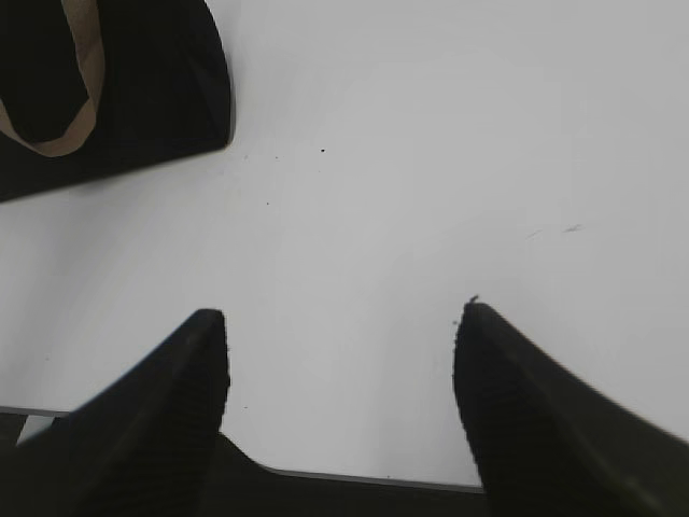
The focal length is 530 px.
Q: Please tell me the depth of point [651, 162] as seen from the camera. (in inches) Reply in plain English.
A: The depth of point [651, 162] is 15.5 inches.
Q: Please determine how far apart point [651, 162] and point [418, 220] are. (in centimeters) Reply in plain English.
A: The segment joining point [651, 162] and point [418, 220] has a length of 17.7 centimeters.
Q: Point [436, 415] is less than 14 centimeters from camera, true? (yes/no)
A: No
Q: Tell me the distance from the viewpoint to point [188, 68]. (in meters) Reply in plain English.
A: Point [188, 68] sits 0.442 meters from the camera.
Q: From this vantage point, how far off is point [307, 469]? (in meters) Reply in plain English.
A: From the viewpoint of this photo, point [307, 469] is 0.314 meters away.
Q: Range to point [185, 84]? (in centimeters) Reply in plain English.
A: In this image, the depth of point [185, 84] is roughly 44.6 centimeters.
